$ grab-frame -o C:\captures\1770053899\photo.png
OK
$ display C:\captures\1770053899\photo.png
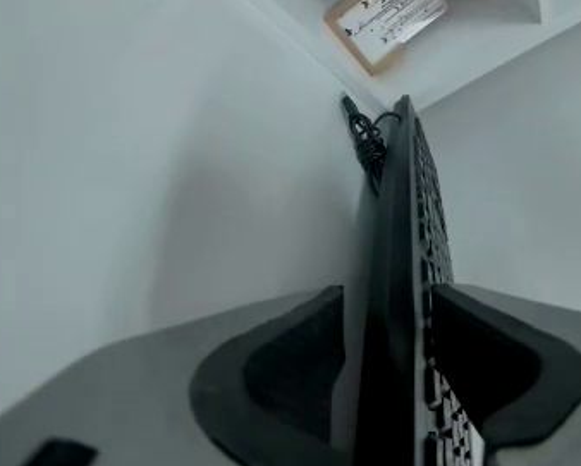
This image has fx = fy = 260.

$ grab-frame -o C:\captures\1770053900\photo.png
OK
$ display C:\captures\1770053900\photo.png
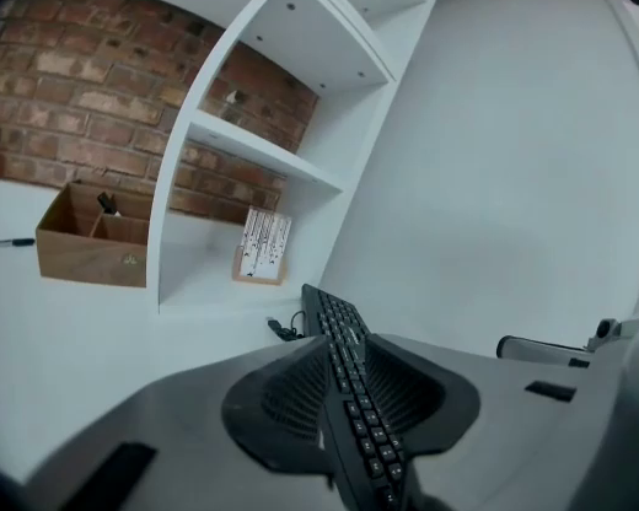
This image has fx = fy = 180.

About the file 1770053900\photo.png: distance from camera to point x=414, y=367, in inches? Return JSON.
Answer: {"value_in": 2.5}
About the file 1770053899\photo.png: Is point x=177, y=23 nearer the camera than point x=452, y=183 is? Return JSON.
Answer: {"value": true}
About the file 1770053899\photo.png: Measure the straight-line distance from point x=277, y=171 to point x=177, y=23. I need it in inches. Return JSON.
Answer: {"value_in": 4.2}
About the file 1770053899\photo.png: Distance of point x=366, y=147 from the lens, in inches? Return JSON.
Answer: {"value_in": 8.0}
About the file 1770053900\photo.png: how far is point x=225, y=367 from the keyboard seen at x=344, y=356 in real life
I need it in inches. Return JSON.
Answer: {"value_in": 7.4}
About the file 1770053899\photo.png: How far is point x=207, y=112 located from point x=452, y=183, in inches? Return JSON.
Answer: {"value_in": 22.9}
